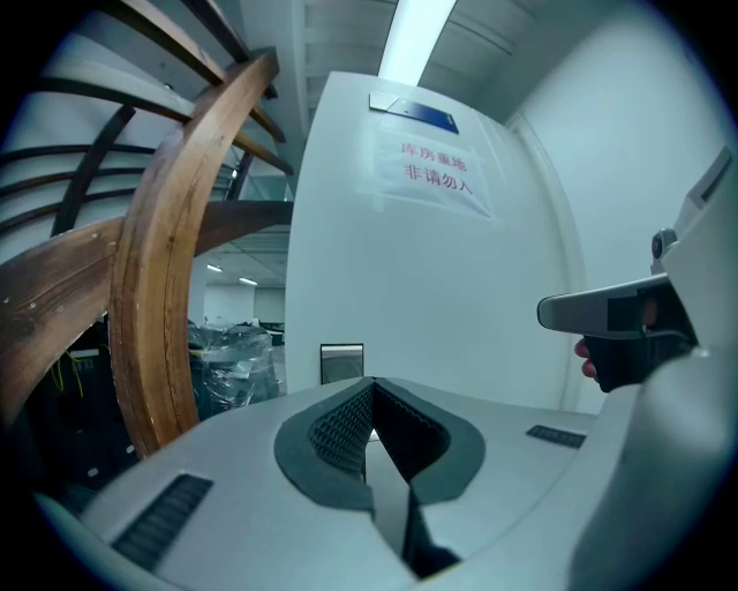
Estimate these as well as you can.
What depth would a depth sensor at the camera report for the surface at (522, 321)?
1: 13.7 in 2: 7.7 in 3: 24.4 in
1
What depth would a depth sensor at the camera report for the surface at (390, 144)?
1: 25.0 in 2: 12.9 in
2
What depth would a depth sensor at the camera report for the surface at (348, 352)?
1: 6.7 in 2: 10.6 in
2
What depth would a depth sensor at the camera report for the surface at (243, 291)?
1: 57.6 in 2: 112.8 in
2
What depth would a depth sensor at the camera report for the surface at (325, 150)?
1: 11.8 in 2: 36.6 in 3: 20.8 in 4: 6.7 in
1
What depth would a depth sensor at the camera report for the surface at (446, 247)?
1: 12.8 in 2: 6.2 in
1
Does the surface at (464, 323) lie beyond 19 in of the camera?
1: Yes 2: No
2
